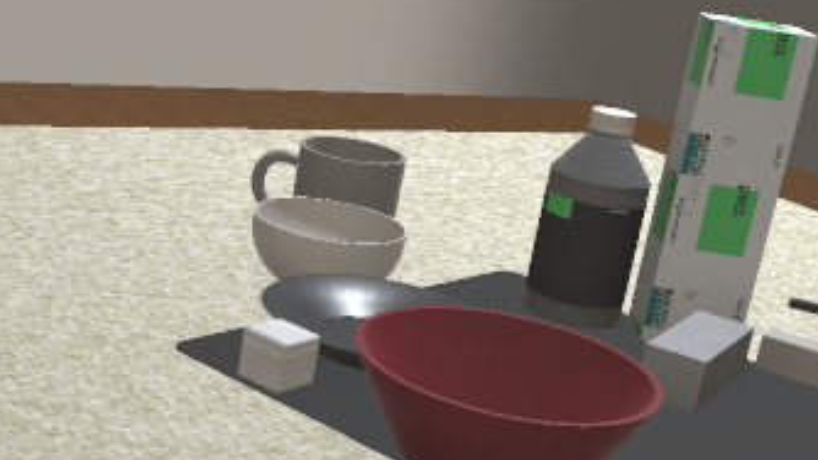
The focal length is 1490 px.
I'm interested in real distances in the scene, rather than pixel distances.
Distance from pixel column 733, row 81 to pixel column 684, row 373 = 7.9 inches
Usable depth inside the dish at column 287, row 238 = 1.5 inches
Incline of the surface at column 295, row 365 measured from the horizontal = 89 degrees
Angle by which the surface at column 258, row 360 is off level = 90 degrees
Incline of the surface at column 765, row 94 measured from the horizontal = 90 degrees
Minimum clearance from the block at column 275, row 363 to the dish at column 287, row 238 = 5.4 inches
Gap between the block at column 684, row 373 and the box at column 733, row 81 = 0.6 inches
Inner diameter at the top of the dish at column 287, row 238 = 4.2 inches
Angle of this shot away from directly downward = 75 degrees
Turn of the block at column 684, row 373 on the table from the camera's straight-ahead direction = 26 degrees
